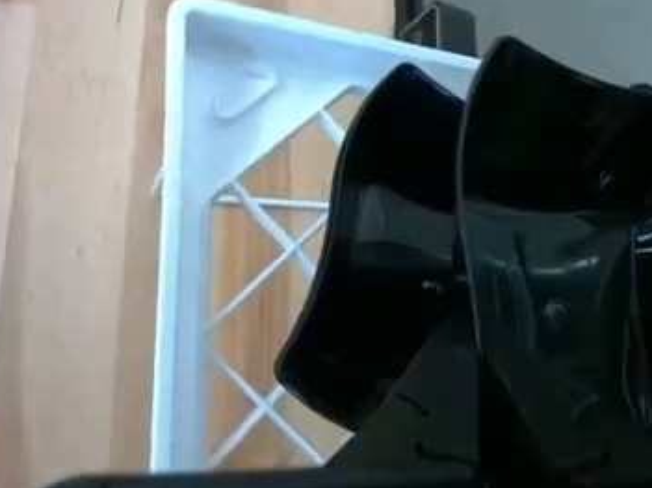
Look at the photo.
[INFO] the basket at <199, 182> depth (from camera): 16 centimeters
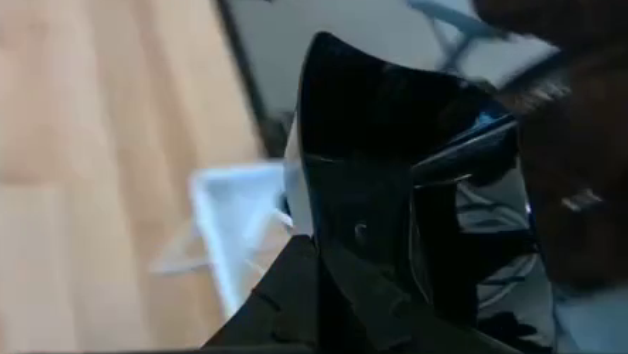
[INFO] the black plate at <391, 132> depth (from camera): 16 centimeters
